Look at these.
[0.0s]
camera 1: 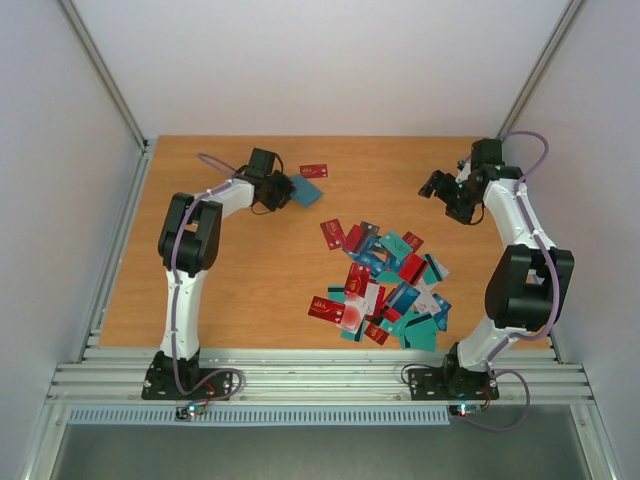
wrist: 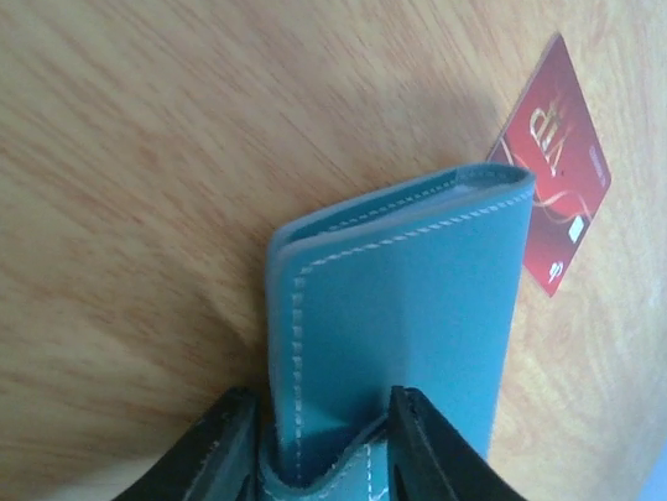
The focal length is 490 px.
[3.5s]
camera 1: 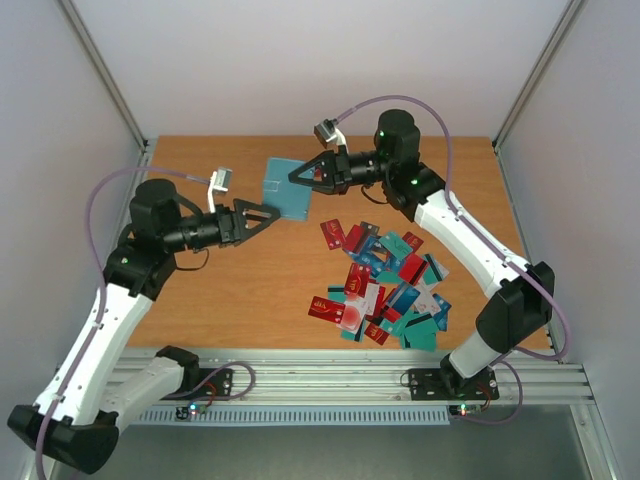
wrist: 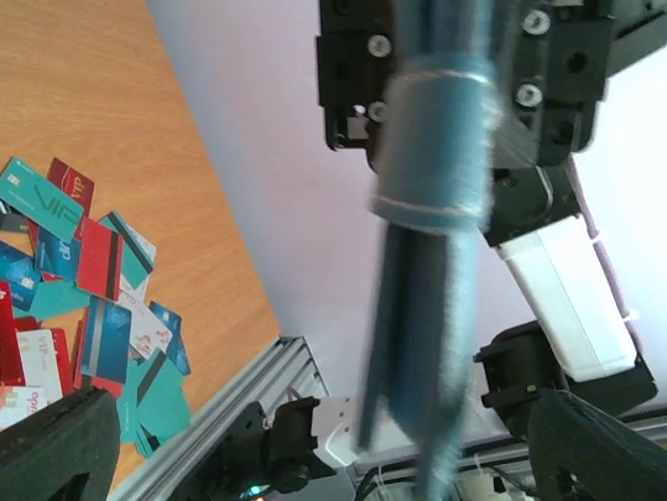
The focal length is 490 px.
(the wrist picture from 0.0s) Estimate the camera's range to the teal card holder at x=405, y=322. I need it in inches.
3.6 in.
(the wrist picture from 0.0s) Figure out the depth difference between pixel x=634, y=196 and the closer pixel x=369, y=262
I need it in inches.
5.6 in.
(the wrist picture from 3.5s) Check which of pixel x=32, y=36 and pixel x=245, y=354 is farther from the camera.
Pixel x=245, y=354.
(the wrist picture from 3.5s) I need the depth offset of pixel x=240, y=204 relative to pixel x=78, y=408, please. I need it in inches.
30.3 in.
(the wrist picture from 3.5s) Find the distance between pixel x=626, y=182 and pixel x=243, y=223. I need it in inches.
23.4 in.
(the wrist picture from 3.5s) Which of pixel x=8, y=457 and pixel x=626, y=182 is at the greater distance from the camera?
Pixel x=626, y=182.
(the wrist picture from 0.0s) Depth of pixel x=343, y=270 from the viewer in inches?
3.0 in.
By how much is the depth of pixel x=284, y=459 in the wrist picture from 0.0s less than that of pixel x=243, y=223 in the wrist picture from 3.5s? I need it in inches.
30.4 in.
